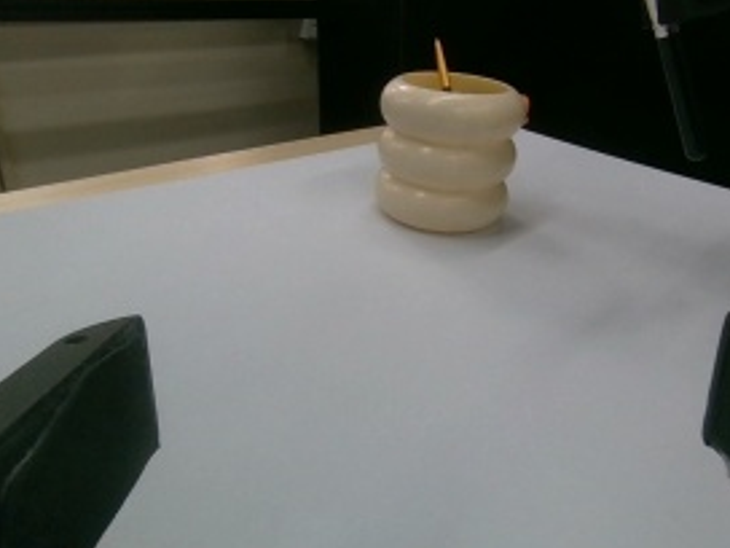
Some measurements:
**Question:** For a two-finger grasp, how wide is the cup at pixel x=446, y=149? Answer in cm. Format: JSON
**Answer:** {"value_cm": 9.5}

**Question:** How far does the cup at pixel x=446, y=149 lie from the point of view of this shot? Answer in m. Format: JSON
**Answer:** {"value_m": 0.394}

